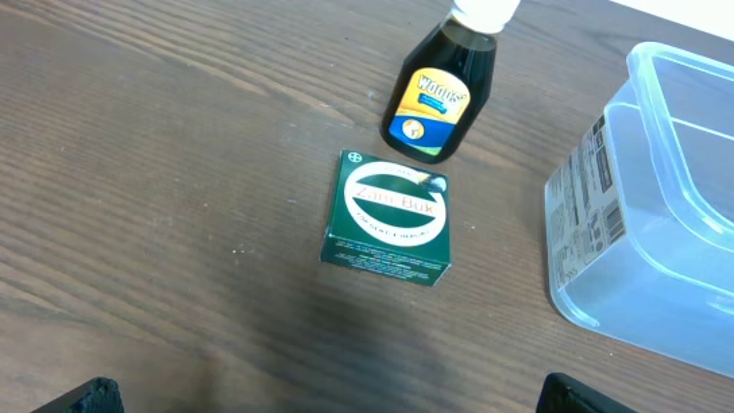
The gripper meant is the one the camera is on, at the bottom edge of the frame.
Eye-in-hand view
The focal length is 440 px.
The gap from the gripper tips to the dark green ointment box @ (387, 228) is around 0.14m.
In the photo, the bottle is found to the right of the gripper.
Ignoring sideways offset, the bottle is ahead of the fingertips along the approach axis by 0.19m.
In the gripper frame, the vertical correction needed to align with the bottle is 0.04m up.
